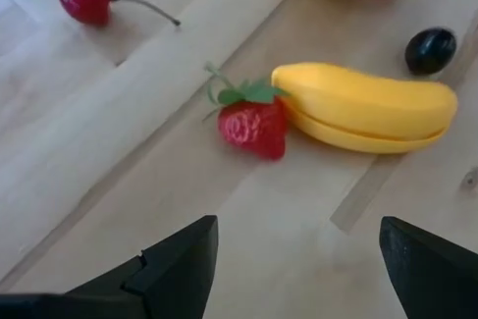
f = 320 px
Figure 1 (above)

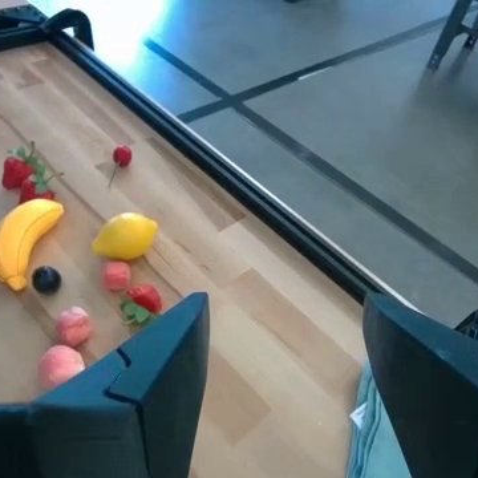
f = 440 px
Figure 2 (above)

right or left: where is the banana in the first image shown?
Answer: Right
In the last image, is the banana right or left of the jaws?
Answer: Left
